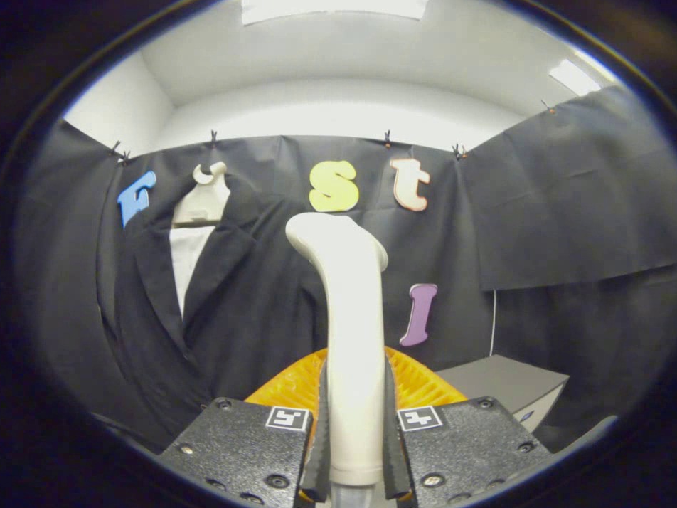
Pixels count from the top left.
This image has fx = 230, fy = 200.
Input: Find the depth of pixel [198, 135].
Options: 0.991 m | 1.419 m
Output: 0.991 m
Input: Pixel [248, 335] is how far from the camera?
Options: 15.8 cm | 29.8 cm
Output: 29.8 cm
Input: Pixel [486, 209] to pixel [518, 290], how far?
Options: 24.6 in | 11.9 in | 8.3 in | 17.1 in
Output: 17.1 in
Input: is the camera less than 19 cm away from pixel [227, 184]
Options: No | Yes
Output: No
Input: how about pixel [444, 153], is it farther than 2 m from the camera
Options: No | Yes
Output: No
